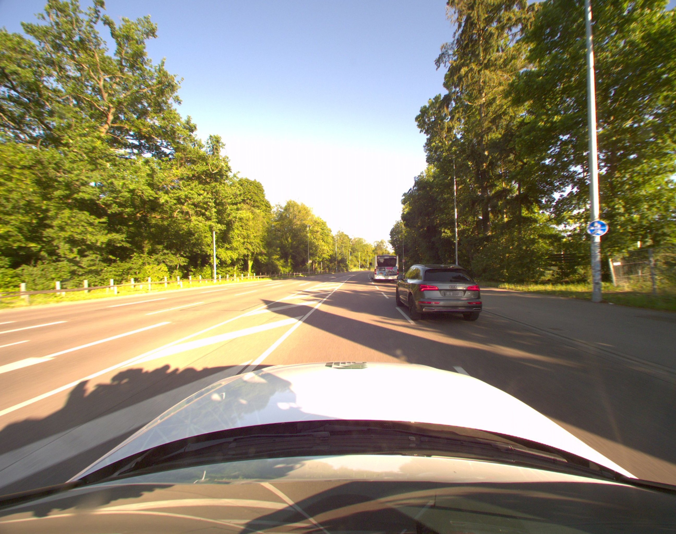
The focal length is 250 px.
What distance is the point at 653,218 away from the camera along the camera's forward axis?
12.7 metres

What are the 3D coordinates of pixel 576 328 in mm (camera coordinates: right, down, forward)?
(5764, 1529, 6227)

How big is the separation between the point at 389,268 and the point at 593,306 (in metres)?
17.5

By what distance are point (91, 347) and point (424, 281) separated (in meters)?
7.39

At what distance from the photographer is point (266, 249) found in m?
38.9

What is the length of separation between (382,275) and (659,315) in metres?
19.5

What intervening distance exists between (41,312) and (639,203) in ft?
89.1

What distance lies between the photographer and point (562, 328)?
627cm

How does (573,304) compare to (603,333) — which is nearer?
(603,333)

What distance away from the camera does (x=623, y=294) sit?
424 inches

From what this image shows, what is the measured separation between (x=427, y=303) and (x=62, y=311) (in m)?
13.8

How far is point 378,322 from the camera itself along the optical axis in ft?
23.7

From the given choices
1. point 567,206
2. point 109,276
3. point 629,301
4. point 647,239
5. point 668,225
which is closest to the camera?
point 629,301

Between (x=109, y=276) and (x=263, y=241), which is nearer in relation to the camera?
(x=109, y=276)

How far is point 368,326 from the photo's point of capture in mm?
6713

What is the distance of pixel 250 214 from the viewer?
129ft

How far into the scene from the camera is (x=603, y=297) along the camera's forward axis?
1022 cm

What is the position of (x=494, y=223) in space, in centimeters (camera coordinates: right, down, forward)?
(1584, -431, 2638)

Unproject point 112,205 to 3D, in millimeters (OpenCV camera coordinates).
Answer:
(-18215, -4707, 20020)

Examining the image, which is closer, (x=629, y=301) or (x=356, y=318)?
(x=356, y=318)

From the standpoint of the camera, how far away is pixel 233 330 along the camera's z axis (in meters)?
6.28

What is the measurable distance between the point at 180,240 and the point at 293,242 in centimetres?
3213

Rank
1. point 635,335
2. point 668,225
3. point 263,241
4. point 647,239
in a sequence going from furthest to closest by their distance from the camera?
point 263,241 > point 647,239 > point 668,225 > point 635,335
